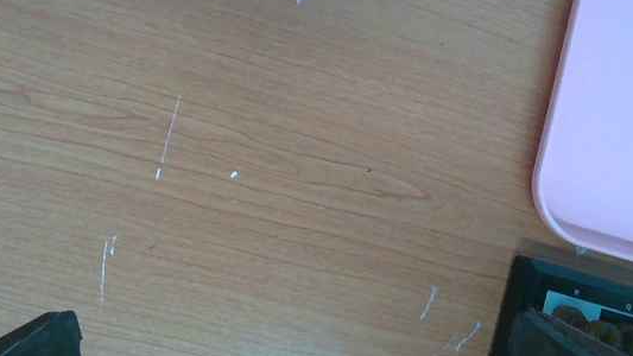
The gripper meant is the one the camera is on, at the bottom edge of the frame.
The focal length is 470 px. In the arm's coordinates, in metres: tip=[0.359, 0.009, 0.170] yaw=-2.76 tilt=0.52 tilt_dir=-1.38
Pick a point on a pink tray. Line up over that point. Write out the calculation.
Pink tray: at (607, 159)
Spot straight below the gripper: (264, 261)
Offset right in the picture: about 0.201 m
Offset up in the picture: about 0.056 m
Picture right, in the arm's axes = (cos(yaw), sin(yaw)) = (cos(-2.76), sin(-2.76)) = (-0.928, -0.372)
Picture up, in the arm's axes = (-sin(yaw), cos(yaw)) = (0.372, -0.928)
Move = offset right * picture right + offset up * picture up = 0.201 * (-0.928, -0.372) + 0.056 * (0.372, -0.928) = (-0.166, -0.127) m
Goal = tip + move = (0.359, 0.009) + (-0.166, -0.127) = (0.193, -0.118) m
Distance to move = sqrt((-0.166)^2 + (-0.127)^2) = 0.209 m
Lined up before moving (within 0.02 m)? 0.209 >= 0.02, so no
